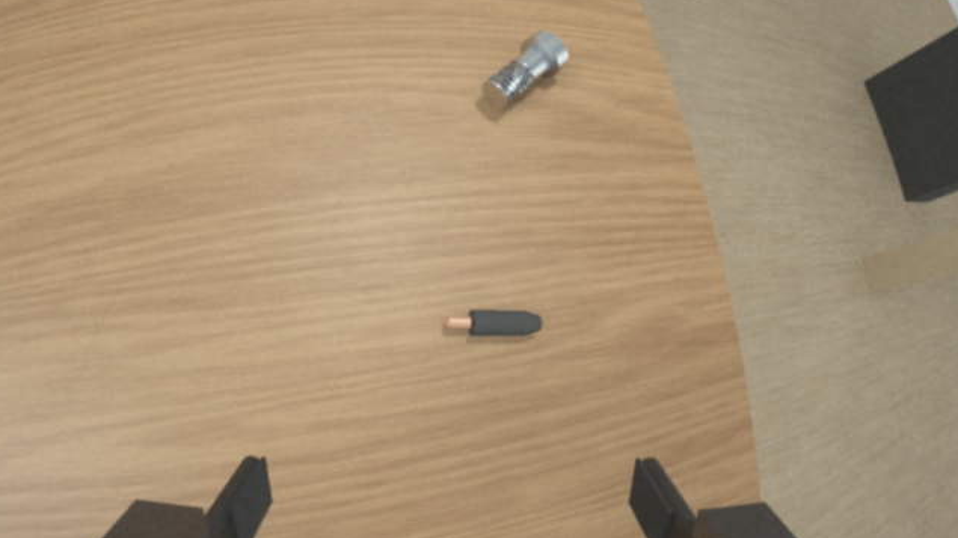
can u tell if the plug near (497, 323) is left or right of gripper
In this image, the plug near (497, 323) sits on the gripper's right.
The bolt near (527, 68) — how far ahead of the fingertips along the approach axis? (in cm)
Only counting the approach direction, the bolt near (527, 68) is forward of the fingertip plane by 16 centimetres.
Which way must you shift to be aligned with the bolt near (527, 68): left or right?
From the hand's current position, the bolt near (527, 68) is to the right.
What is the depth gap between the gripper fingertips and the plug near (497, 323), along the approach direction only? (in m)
For the fingertips to be even with the plug near (497, 323), the arm must advance 0.12 metres.
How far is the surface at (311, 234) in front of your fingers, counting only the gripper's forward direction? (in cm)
Along where the gripper points, the separation between its tips and the surface at (311, 234) is 12 centimetres.
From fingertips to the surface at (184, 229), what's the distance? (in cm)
The straight-line distance between the gripper tips and the surface at (184, 229) is 17 centimetres.
